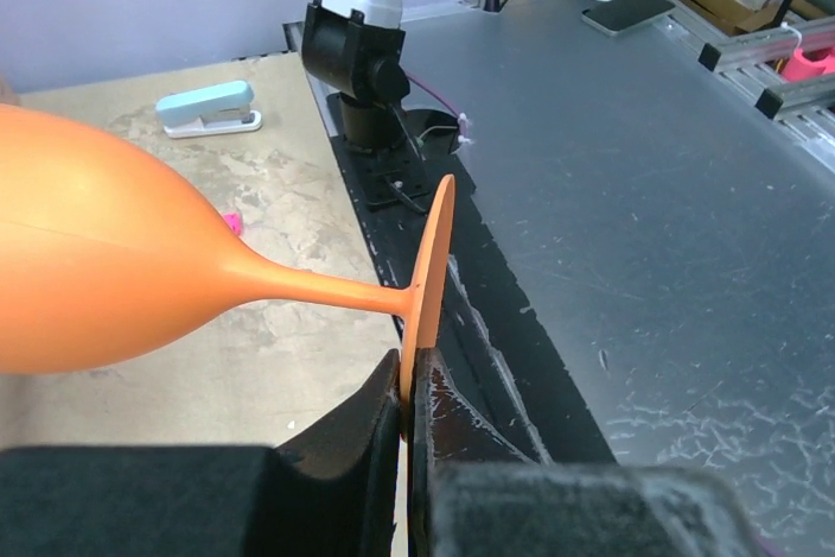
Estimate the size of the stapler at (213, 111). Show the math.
Physical span ≈ 9.6 cm
Endpoints: (163, 122), (249, 104)
Span in pixels = √((249 − 163)² + (122 − 104)²) = 88 px
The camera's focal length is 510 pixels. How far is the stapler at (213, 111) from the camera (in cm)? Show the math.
Depth = focal length × physical span ÷ span in pixels = 510 × 9.6 ÷ 88 = 55.6 cm
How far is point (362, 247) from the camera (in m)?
0.482
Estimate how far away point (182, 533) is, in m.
0.031
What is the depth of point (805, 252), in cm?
48.3
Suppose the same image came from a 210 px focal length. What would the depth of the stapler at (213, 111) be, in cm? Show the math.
Depth = focal length × physical span ÷ span in pixels = 210 × 9.6 ÷ 88 = 22.9 cm
